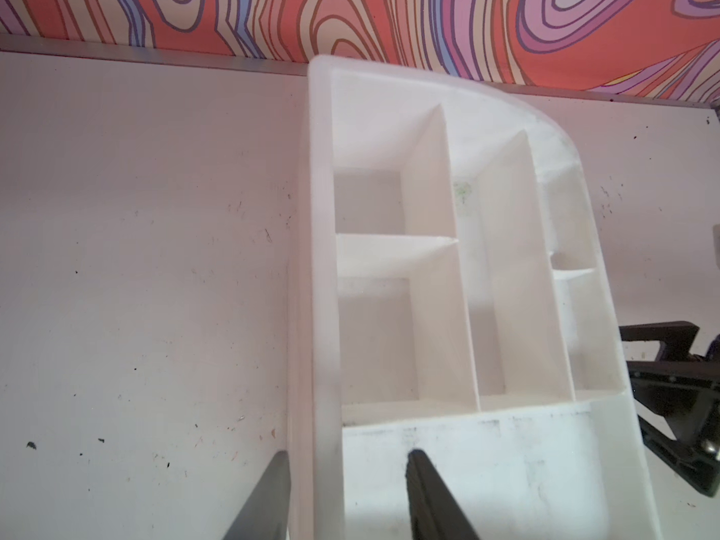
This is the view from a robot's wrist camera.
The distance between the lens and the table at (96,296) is 328 millimetres.
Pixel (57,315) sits 316 millimetres from the camera.
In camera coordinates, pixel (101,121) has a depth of 376 millimetres.
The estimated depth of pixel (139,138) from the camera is 380 millimetres.
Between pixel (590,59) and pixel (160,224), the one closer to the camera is pixel (160,224).
